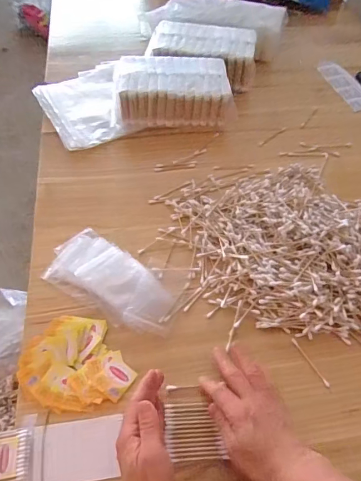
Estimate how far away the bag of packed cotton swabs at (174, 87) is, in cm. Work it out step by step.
Edges: (117, 92), (232, 92)
Actual span: about 20.4 cm
Apparent span = 232 - 117 = 115 px
Focal length: about 400 px
Distance = focal length * actual span / apparent span = 400 * 20.4 / 115 = 71.0 cm
